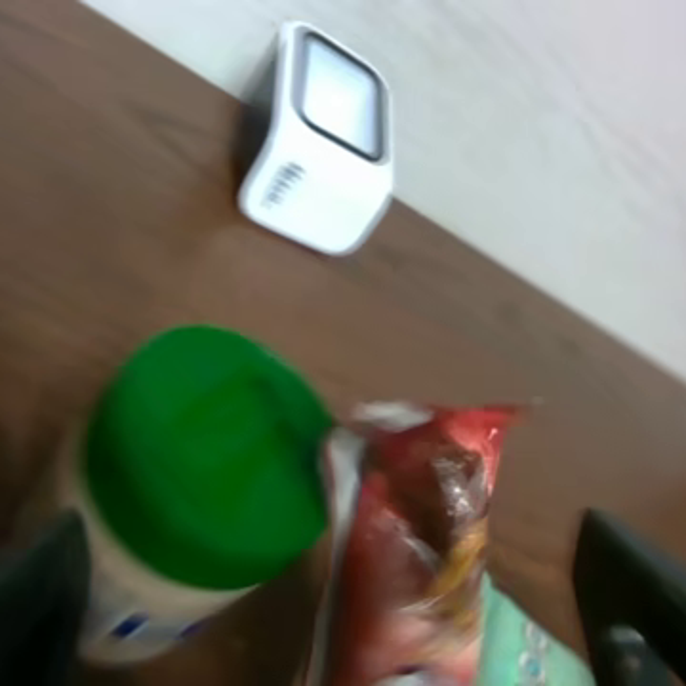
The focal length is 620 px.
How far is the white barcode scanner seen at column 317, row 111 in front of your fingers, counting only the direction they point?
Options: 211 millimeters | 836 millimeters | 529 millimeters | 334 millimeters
334 millimeters
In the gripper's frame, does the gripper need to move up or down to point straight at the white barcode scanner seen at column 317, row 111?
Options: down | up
up
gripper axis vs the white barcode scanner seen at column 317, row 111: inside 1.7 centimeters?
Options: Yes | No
No
